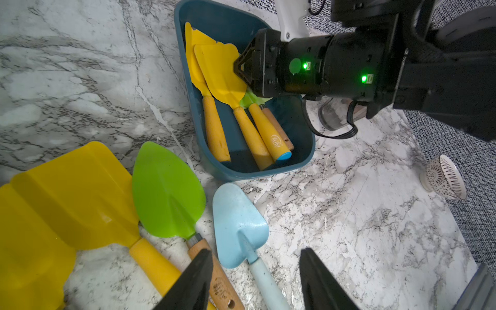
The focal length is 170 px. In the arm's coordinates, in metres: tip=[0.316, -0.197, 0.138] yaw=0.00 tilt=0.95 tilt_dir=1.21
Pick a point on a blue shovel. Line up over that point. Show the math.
Blue shovel: pixel (240, 224)
Going straight down, the gripper lands at: (204, 245)
Offset right in the image ≈ 0.037 m
Offset up in the image ≈ 0.021 m
Image right, in the arm's axes = (cos(yaw), sin(yaw)) = (cos(0.00), sin(0.00)) = (1.000, 0.000)
Image up, in the arm's axes = (-sin(yaw), cos(yaw)) = (0.000, 1.000)
Move = offset right × image right + offset up × image up = 0.037 × (1.000, 0.000) + 0.021 × (0.000, 1.000) = (0.037, 0.021) m
Target = tip + move = (0.316, -0.197) + (0.037, 0.021) = (0.353, -0.176) m
Length of the move = √(0.037² + 0.021²) = 0.043 m
Lined up already (within 0.02 m)? 0.043 ≥ 0.02, so no
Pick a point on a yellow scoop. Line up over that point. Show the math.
Yellow scoop: pixel (216, 56)
Going straight down, the gripper lands at: (204, 245)
Offset right in the image ≈ -0.016 m, ignoring height (the point only appears right of the landing spot because of the viewpoint)
Offset up in the image ≈ 0.233 m
Image right, in the arm's axes = (cos(yaw), sin(yaw)) = (cos(0.00), sin(0.00)) = (1.000, 0.000)
Image up, in the arm's axes = (-sin(yaw), cos(yaw)) = (0.000, 1.000)
Move = offset right × image right + offset up × image up = -0.016 × (1.000, 0.000) + 0.233 × (0.000, 1.000) = (-0.016, 0.233) m
Target = tip + move = (0.316, -0.197) + (-0.016, 0.233) = (0.300, 0.036) m
Length of the move = √((-0.016)² + 0.233²) = 0.234 m
Lined up already (within 0.02 m)? 0.234 ≥ 0.02, so no
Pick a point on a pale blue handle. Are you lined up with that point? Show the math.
Pale blue handle: pixel (269, 292)
Going straight down, the gripper lands at: (204, 245)
Offset right in the image ≈ 0.071 m
Offset up in the image ≈ -0.045 m
Image right, in the arm's axes = (cos(yaw), sin(yaw)) = (cos(0.00), sin(0.00)) = (1.000, 0.000)
Image up, in the arm's axes = (-sin(yaw), cos(yaw)) = (0.000, 1.000)
Move = offset right × image right + offset up × image up = 0.071 × (1.000, 0.000) + (-0.045) × (0.000, 1.000) = (0.071, -0.045) m
Target = tip + move = (0.316, -0.197) + (0.071, -0.045) = (0.387, -0.242) m
Length of the move = √(0.071² + (-0.045)²) = 0.084 m
Lined up (within 0.02 m)? 0.084 ≥ 0.02, so no
